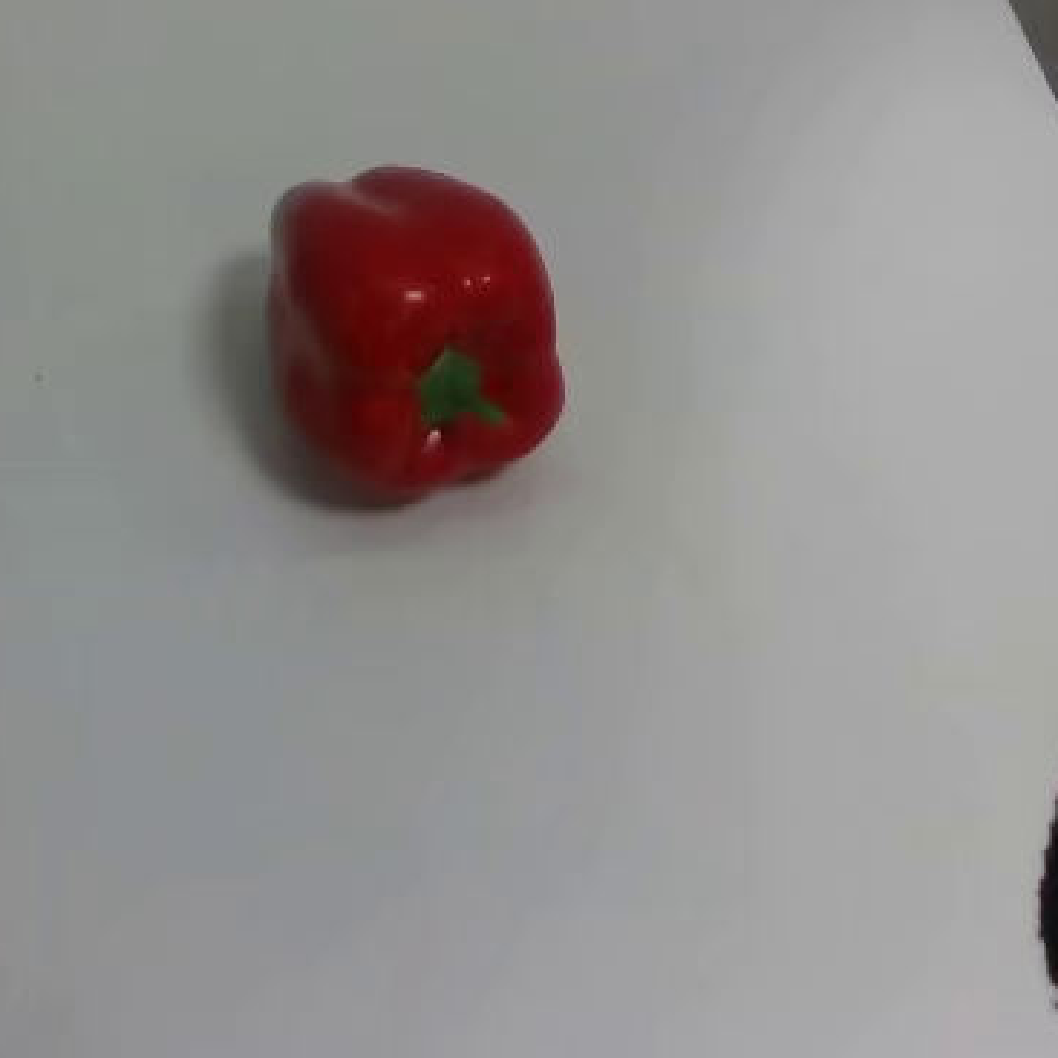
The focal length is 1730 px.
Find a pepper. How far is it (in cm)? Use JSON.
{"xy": [413, 321], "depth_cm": 41.3}
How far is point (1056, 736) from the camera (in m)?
0.409
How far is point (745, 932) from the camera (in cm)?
38.0
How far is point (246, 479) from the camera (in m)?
0.453
